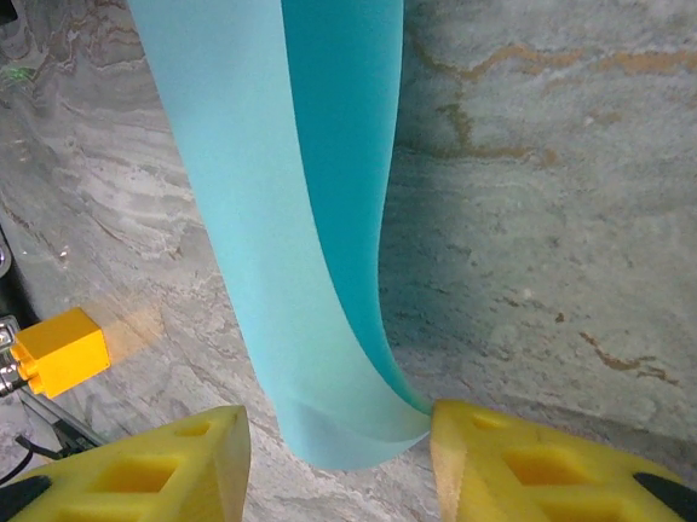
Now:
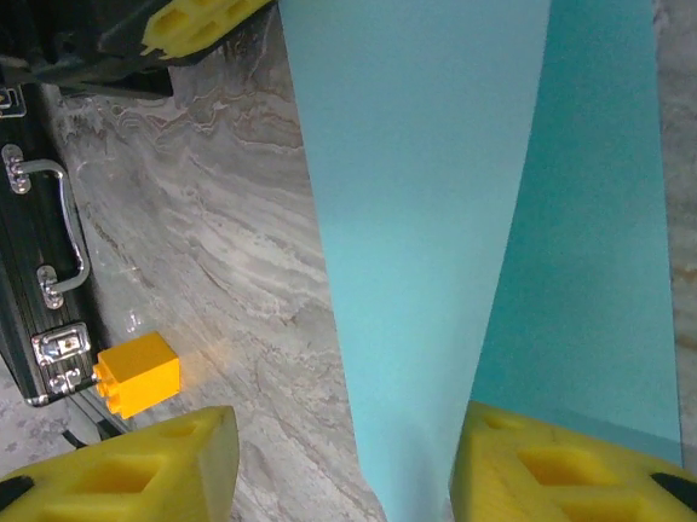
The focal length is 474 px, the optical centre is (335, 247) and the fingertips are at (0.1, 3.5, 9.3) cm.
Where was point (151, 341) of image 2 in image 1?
[73, 317]
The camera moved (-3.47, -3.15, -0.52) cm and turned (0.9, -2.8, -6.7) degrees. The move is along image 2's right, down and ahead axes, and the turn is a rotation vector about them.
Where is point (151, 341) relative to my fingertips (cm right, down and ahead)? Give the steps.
In image 1: (73, 317)
Lens distortion: small
Without the rotation = (73, 317) rotated by (-0.9, 2.8, 6.7) degrees = (95, 294)
Parallax in x = 95 - 151 = -56 px
Pixels from centre = 95 - 335 = -240 px
Depth = (focal length * move right - pixels from centre * move ahead) / parallax = (474 * (-3.47) - (-240) * (-0.52)) / (-56) = (-1644.78 - 124.8) / (-56) = -1769.58 / (-56) = 31.6 cm
Right of the camera = (x - centre x) * depth / focal length = (151 - 335) * 31.6 / 474 = -12.3 cm
Down from the camera = (y - centre y) * depth / focal length = (341 - 247) * 31.6 / 474 = 6.3 cm
From the fingertips = (right, down, depth) - fingertips = (-12.3, 6.3, 31.6) - (0.1, 3.5, 9.3) = (-12.4, 2.8, 22.3) cm
Would the fingertips close on that exact spot? no
